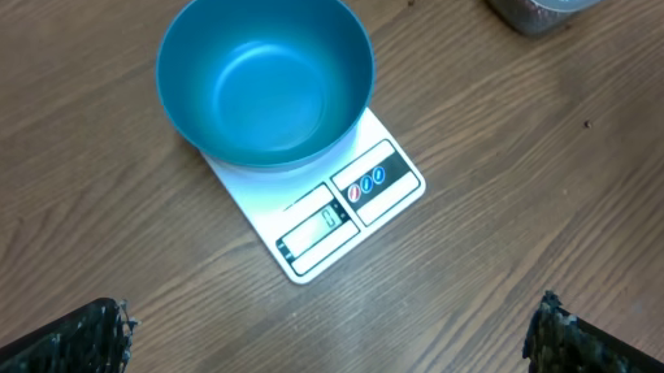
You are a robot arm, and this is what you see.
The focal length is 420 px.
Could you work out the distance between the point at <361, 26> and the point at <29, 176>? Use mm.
332 mm

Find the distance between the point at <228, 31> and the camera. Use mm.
370 mm

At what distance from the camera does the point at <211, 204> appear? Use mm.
391 mm

